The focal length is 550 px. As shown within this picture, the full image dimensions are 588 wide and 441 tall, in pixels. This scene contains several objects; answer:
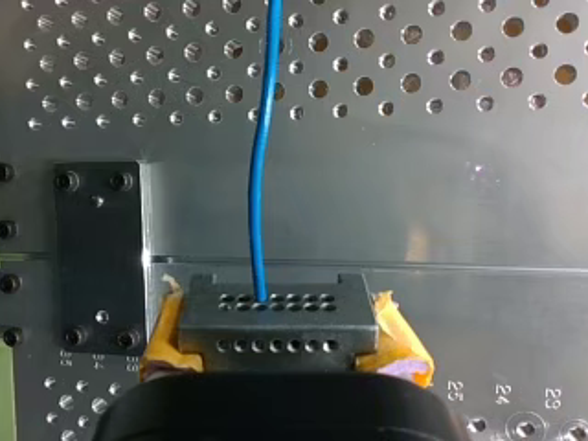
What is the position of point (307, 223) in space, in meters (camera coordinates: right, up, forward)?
(0.006, -0.001, 0.259)

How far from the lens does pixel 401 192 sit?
24.8 cm

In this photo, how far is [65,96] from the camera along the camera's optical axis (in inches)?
11.02

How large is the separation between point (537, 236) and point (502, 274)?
21 mm

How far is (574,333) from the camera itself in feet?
0.780

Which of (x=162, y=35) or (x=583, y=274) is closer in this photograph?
(x=583, y=274)

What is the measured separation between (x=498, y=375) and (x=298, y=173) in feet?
0.413

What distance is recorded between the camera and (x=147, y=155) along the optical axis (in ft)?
0.895

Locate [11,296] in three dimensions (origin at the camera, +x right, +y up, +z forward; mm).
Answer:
(-155, -42, 297)

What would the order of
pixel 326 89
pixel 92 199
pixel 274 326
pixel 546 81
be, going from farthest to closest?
pixel 92 199 > pixel 326 89 > pixel 546 81 > pixel 274 326

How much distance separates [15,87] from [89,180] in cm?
6.6

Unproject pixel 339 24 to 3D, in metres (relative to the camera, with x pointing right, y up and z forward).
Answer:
(0.020, 0.086, 0.248)

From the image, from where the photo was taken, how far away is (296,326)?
110 millimetres

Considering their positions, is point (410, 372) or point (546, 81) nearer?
point (410, 372)

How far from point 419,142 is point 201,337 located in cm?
16.4

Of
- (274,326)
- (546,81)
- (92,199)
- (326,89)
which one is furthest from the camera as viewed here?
(92,199)

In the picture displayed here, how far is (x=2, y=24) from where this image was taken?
28.4 centimetres

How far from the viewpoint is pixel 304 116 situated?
0.836ft

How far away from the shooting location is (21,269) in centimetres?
29.5

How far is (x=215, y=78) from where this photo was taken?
26.5 cm

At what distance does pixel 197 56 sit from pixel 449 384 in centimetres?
19.2

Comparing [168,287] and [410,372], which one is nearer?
[410,372]

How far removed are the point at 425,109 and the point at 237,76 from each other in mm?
86
